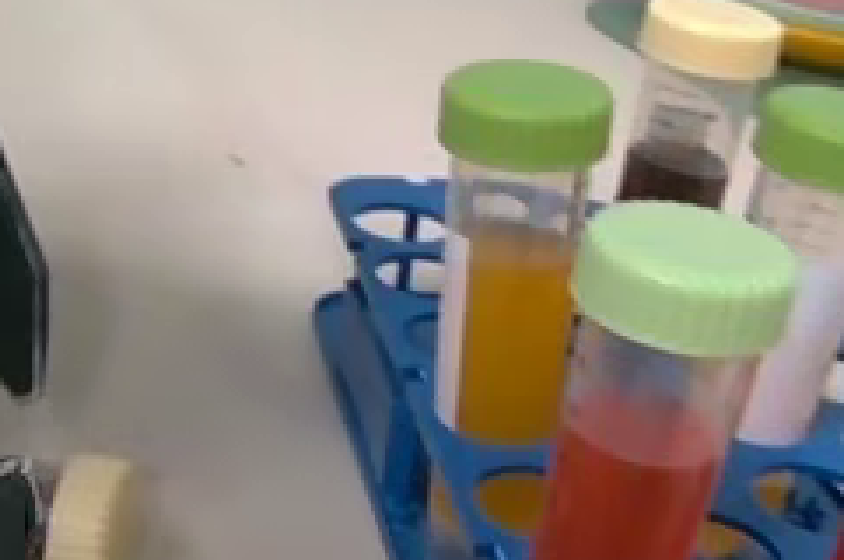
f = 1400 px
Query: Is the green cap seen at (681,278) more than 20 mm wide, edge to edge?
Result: yes
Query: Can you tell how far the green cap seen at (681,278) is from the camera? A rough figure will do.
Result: The camera is 0.20 m from the green cap seen at (681,278).
